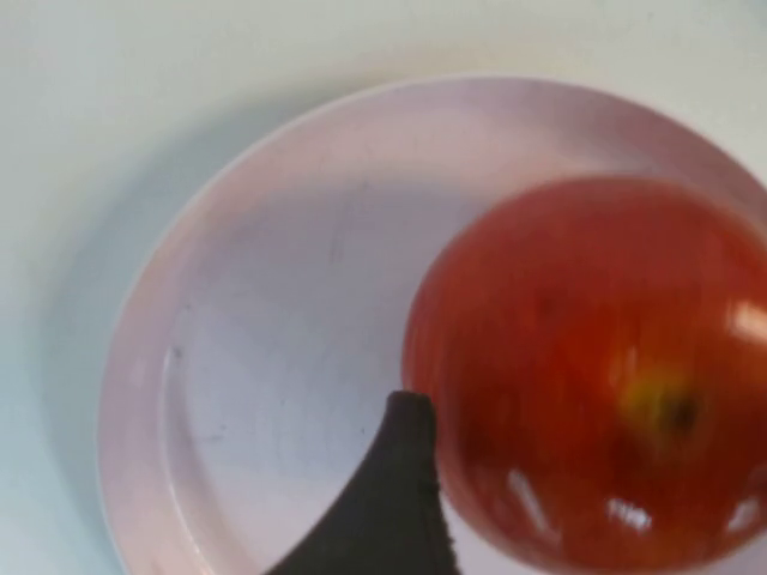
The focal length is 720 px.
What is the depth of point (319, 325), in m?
0.196
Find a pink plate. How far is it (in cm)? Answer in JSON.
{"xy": [254, 365], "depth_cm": 19.9}
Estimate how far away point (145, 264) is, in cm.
17.4
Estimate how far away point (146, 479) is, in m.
0.197
